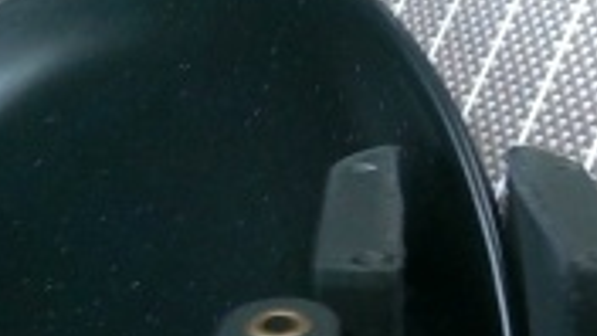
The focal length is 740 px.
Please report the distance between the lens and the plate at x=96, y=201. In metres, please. approx. 0.181 m
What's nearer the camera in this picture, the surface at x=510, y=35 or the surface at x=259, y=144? the surface at x=510, y=35
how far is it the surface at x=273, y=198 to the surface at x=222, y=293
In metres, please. approx. 0.020 m
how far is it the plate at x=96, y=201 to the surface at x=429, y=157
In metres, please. approx. 0.103 m
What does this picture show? A close view of a dark, glossy, round-edged dish or pan on a grey woven surface with pale stripes, with two dark gripper fingers on either side of its rim.
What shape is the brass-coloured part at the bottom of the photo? A round ring
